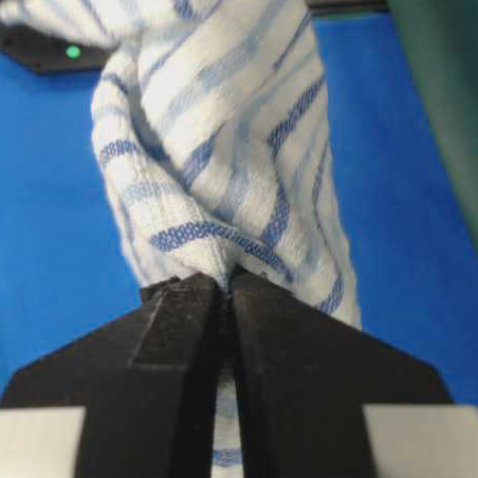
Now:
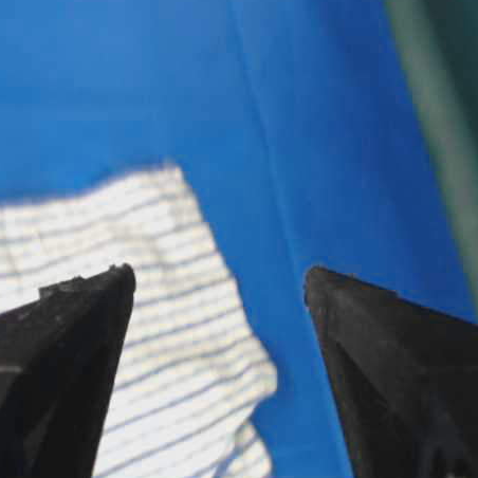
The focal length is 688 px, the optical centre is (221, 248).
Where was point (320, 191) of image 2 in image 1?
[352, 255]
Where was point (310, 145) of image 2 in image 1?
[340, 212]
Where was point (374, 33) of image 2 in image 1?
[395, 106]
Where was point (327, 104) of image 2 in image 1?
[354, 174]
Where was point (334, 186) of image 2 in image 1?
[365, 249]
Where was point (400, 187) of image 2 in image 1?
[427, 247]
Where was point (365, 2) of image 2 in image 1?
[385, 79]
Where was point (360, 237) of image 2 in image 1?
[391, 295]
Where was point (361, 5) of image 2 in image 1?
[381, 83]
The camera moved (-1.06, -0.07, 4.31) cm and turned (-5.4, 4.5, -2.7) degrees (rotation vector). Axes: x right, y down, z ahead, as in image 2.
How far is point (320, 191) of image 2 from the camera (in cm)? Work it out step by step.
In image 1: (352, 255)
Lens distortion: small
With the camera's turn undone = (352, 255) rotated by (5.4, -4.5, 2.7) degrees = (298, 195)
Shift in x = 298 - 320 = -22 px
Pixels from centre = 298 - 221 = 77 px
Depth = (focal length * move right - pixels from centre * move ahead) / shift = (688 * (-1.06) - 77 * 4.31) / (-22) = (-729.28 - 331.87) / (-22) = -1061.15 / (-22) = 48.2 cm
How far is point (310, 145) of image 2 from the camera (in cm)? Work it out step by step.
In image 1: (340, 212)
Lens distortion: small
With the camera's turn undone = (340, 212) rotated by (5.4, -4.5, 2.7) degrees = (289, 152)
Shift in x = 289 - 310 = -21 px
Pixels from centre = 289 - 221 = 68 px
Depth = (focal length * move right - pixels from centre * move ahead) / shift = (688 * (-1.06) - 68 * 4.31) / (-21) = (-729.28 - 293.08) / (-21) = -1022.36 / (-21) = 48.7 cm
